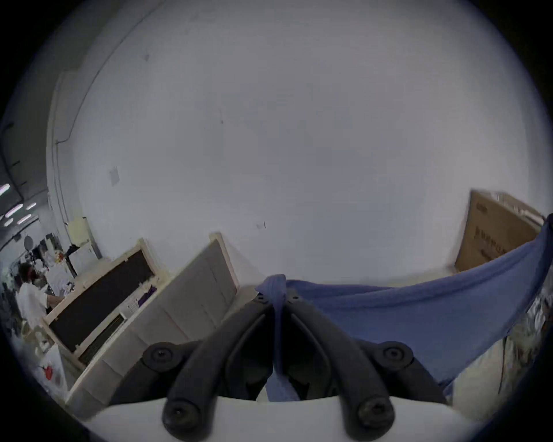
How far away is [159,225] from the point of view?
104.3 cm

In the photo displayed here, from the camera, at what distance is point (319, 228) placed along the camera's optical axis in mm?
774

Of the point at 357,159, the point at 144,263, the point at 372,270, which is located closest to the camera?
the point at 357,159

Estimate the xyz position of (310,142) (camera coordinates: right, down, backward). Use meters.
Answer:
(0.143, -0.337, -0.636)

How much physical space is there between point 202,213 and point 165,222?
38.9 centimetres

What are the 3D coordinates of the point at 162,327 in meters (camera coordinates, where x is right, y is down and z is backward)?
(-0.419, 0.390, -0.421)

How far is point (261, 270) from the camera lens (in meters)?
0.955

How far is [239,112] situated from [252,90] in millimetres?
120

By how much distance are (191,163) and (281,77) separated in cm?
63.9

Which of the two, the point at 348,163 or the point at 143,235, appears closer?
the point at 348,163

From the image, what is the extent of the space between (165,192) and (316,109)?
3.317 ft

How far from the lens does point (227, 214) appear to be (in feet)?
2.835

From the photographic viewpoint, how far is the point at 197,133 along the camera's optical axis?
0.723 meters

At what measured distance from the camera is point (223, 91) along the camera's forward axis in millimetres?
608

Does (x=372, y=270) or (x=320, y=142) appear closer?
(x=320, y=142)

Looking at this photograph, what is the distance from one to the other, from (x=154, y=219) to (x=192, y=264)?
2.302 ft

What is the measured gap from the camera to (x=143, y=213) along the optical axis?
105.3cm

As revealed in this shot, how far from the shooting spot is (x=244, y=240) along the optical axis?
0.901 metres

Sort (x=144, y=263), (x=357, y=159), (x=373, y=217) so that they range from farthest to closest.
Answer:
(x=144, y=263)
(x=373, y=217)
(x=357, y=159)

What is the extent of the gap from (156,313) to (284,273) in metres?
0.692

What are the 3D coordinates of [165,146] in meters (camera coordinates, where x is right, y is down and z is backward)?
(-0.683, -0.465, -0.789)

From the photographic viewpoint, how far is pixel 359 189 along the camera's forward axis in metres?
0.659

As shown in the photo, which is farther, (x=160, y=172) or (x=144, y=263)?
(x=144, y=263)
